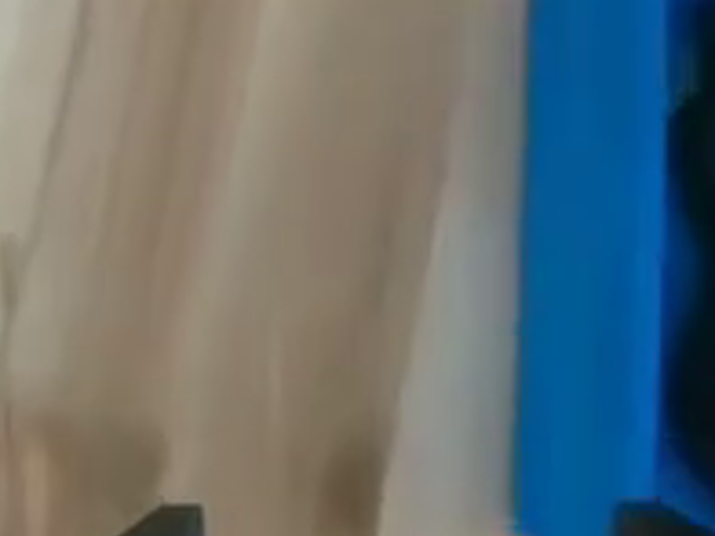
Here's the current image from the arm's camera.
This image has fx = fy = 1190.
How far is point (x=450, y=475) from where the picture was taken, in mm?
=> About 236 millimetres from the camera.
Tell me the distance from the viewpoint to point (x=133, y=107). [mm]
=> Close to 219 millimetres.
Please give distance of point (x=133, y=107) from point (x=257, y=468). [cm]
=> Looks like 7.1 centimetres.
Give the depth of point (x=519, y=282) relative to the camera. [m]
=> About 0.247 metres from the camera.
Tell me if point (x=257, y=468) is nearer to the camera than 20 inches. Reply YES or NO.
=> YES
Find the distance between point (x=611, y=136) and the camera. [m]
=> 0.207 metres, roughly.
